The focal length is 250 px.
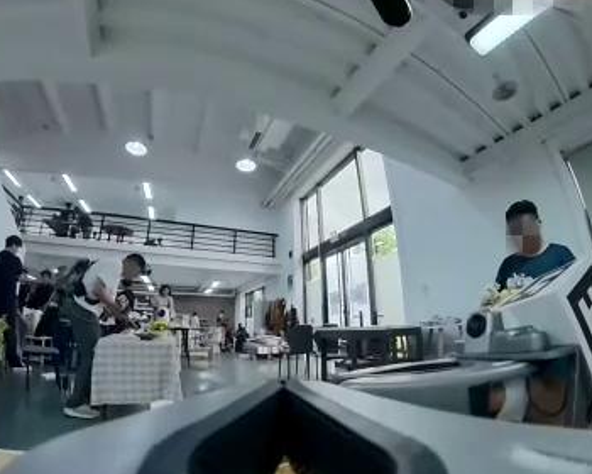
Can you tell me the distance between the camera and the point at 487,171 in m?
2.593

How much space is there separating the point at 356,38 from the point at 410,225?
8.820ft

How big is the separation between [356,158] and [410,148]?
117.93 inches

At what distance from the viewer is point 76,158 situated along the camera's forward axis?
531.3 centimetres

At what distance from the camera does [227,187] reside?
6.284m

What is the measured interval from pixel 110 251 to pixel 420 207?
6453 millimetres

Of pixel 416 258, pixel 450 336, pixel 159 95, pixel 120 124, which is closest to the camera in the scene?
pixel 450 336

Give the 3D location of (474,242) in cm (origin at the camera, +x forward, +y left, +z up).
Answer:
(270.1, -210.4, -4.7)

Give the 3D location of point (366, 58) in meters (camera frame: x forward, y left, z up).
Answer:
(1.652, -0.524, 1.309)

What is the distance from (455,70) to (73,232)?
7.840 m

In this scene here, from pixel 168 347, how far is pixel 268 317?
4120 millimetres

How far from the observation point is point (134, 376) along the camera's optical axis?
1.586 m

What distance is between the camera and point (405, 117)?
7.226 ft

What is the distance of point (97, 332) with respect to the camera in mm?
1626

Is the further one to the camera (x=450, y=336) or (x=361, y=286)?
(x=361, y=286)

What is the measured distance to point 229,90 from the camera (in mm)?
1631

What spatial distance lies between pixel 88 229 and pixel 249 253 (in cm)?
424.2

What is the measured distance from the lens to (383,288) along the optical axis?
4235mm

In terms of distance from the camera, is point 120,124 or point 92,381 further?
point 120,124

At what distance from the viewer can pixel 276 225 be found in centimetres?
671.0

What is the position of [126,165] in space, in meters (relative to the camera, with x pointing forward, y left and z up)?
(5.727, 4.370, 1.932)

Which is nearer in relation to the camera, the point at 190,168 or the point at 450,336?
the point at 450,336

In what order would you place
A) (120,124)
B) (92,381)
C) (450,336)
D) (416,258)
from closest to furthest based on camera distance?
(92,381) → (450,336) → (416,258) → (120,124)
